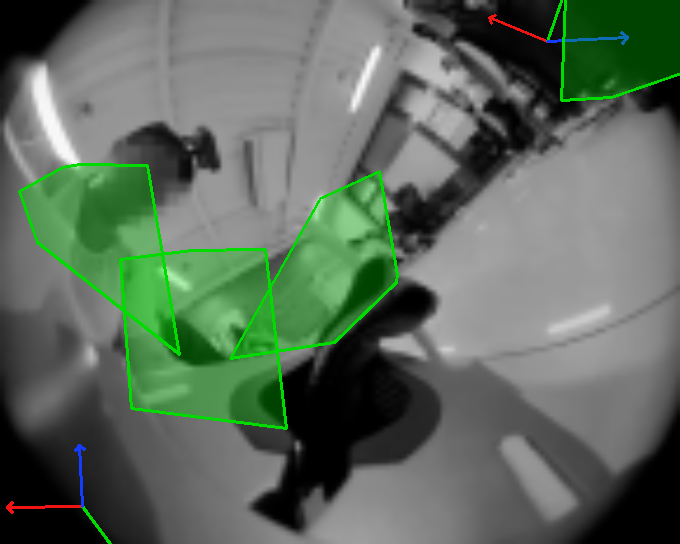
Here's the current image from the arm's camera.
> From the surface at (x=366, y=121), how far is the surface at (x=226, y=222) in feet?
12.1 ft
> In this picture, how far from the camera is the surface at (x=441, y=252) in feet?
3.7 ft
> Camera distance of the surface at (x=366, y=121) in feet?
9.3 ft
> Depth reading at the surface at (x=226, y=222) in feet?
9.2 ft
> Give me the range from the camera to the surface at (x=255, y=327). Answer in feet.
10.8 ft
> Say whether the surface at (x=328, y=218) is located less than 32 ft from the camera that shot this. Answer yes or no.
yes
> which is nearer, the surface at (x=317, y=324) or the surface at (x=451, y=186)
the surface at (x=451, y=186)
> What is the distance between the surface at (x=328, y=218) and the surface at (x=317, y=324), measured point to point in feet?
11.6 ft
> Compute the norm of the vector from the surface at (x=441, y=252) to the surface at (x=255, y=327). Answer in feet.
12.4 ft
